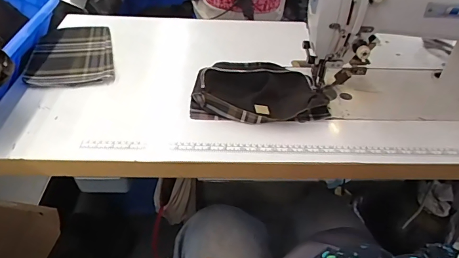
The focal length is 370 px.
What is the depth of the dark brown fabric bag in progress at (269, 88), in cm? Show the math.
Opposite edges: (190, 100), (329, 99)
Actual size ≈ 25.9 cm
Apparent size = √((329 - 190)² + (100 - 99)²) = 139 px
Distance = focal length × actual size / apparent size = 370 × 25.9 / 139 = 68.9 cm
